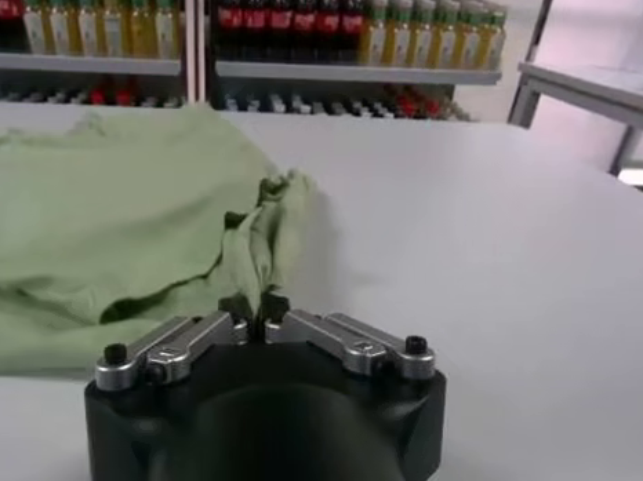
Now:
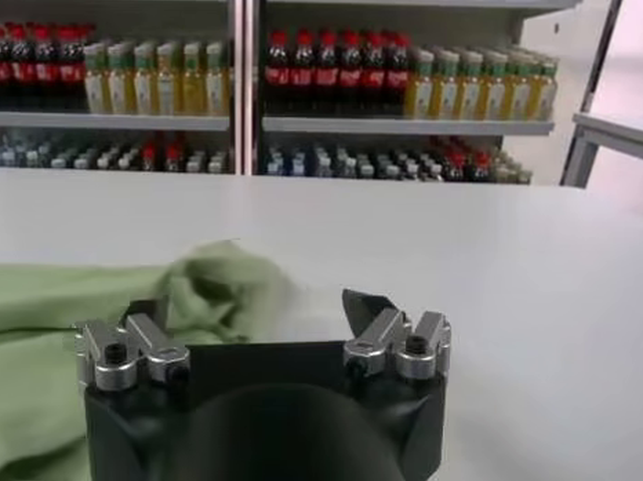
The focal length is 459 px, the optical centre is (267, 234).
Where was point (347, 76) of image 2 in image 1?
[301, 19]
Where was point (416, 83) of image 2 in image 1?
[370, 28]
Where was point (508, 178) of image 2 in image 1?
hidden
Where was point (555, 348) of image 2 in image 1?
[477, 257]
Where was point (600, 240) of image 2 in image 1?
[529, 170]
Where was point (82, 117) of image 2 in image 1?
[22, 58]
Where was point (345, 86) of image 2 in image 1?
[300, 30]
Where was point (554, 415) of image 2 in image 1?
[470, 309]
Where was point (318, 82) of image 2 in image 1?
[272, 24]
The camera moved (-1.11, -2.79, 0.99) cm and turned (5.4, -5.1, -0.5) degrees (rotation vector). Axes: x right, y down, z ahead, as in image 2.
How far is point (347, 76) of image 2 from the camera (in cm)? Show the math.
Match in image 1: (301, 19)
Lens distortion: small
Without the rotation = (301, 19) rotated by (-5.4, 5.1, 0.5) degrees = (342, 68)
Parallax in y = 68 − 76 = -8 px, too small to triangulate
Estimated depth ≈ 134.8 cm
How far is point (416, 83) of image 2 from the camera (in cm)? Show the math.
Match in image 1: (370, 28)
Lens distortion: small
Without the rotation = (370, 28) rotated by (-5.4, 5.1, 0.5) degrees = (411, 75)
Parallax in y = 75 − 83 = -8 px, too small to triangulate
Estimated depth ≈ 134.1 cm
